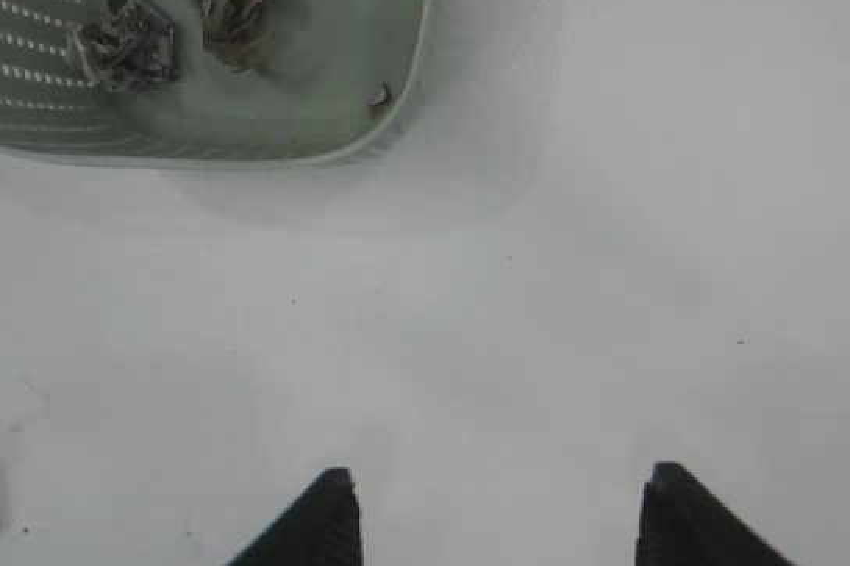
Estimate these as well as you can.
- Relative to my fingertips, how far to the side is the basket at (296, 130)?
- Left 75 millimetres.
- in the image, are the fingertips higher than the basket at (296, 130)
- No.
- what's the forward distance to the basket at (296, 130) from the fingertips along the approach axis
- ~213 millimetres.
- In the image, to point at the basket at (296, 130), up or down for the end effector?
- Up.
